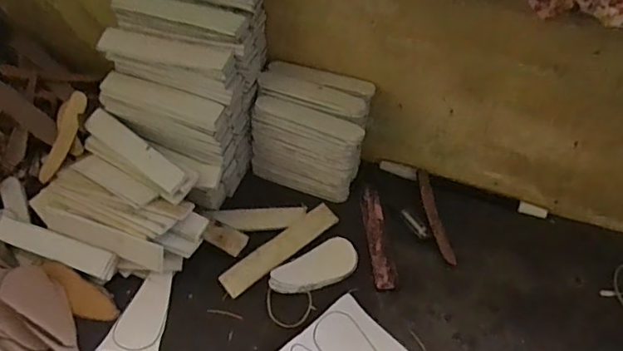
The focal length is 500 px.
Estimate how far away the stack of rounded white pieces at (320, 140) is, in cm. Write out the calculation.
Edges: (323, 70), (297, 191)
Actual span ~ 10.5 cm
Span in pixels = sqrt((323 - 297)**2 + (191 - 70)**2) = 124 px
Depth = focal length * actual span / span in pixels = 500 * 10.5 / 124 = 42.3 cm
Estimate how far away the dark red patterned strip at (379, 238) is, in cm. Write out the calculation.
Edges: (368, 186), (387, 290)
Actual span ~ 8.9 cm
Span in pixels = sqrt((387 - 368)**2 + (290 - 186)**2) = 106 px
Depth = focal length * actual span / span in pixels = 500 * 8.9 / 106 = 42.0 cm
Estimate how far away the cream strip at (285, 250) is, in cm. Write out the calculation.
Edges: (224, 289), (331, 210)
Actual span ~ 10.8 cm
Span in pixels = sqrt((331 - 224)**2 + (289 - 210)**2) = 133 px
Depth = focal length * actual span / span in pixels = 500 * 10.8 / 133 = 40.6 cm
